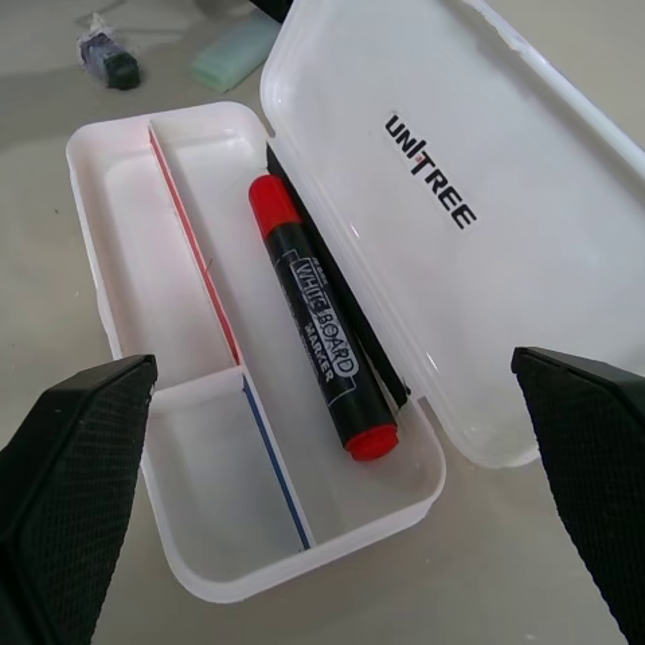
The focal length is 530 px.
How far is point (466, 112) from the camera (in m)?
0.147
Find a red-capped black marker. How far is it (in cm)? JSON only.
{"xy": [366, 426], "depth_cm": 14.9}
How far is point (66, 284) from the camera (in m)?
0.191
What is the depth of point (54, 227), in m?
0.205
